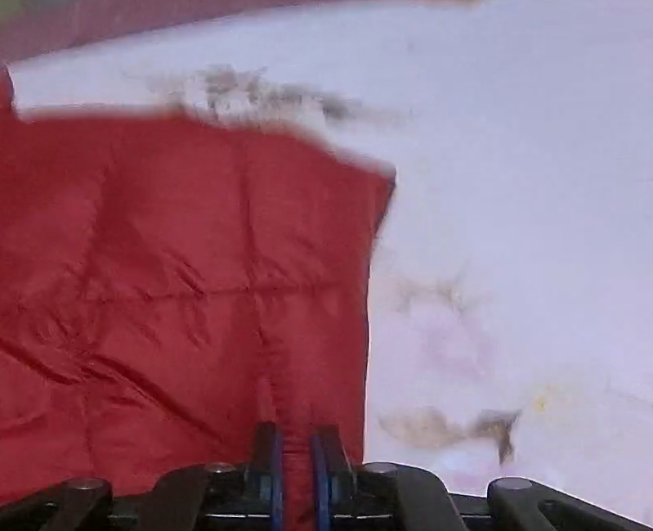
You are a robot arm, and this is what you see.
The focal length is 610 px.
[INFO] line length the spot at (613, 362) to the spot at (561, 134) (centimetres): 14.6
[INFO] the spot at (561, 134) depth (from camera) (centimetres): 29.4
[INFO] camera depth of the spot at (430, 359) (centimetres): 19.7
